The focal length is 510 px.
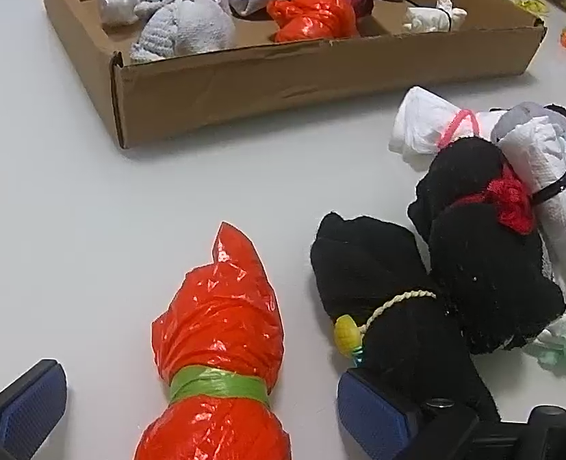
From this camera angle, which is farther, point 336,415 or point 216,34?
point 216,34

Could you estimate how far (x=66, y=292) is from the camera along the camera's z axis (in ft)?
0.577

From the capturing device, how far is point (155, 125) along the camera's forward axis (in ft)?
0.761

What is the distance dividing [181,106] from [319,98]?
0.259ft

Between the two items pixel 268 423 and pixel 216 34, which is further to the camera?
pixel 216 34

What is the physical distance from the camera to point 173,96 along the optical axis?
225mm

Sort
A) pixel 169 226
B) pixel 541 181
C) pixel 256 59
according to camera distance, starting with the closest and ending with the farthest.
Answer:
pixel 541 181 → pixel 169 226 → pixel 256 59

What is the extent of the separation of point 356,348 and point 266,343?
34 mm

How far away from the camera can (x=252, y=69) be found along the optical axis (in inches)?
9.20

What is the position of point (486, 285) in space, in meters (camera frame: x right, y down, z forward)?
(0.065, 0.017, 0.153)

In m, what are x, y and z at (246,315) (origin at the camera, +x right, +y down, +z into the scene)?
(-0.010, 0.023, 0.141)

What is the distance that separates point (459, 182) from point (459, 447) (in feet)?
0.377

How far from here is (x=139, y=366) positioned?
16.0 cm

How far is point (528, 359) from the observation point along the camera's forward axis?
0.602 ft

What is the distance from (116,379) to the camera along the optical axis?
15.5 cm

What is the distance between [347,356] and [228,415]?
0.181 ft

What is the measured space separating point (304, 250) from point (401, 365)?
0.077 metres

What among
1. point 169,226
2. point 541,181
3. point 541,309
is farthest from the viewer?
point 169,226

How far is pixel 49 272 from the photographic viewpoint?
0.181 m

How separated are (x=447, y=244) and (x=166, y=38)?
0.179 m

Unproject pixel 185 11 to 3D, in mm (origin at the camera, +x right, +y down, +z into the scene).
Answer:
(-48, -117, 253)

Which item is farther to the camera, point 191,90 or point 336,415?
point 191,90

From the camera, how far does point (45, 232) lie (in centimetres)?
19.5
